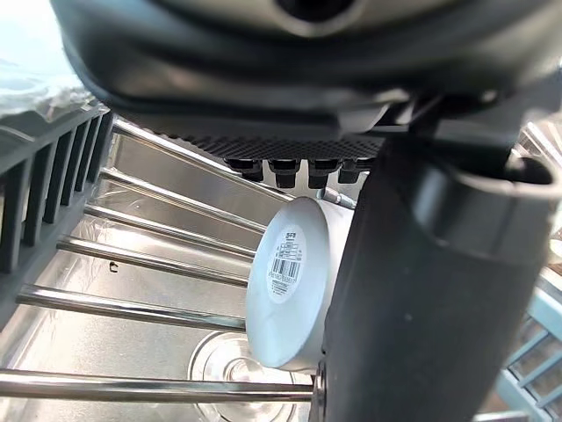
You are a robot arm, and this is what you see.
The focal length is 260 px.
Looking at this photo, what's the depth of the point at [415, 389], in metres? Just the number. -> 0.052
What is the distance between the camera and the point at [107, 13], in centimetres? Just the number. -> 3.9
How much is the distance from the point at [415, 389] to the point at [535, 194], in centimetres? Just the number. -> 4.1
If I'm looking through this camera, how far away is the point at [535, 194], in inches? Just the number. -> 1.5
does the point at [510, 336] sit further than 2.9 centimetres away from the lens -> yes
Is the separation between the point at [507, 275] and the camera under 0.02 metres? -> no
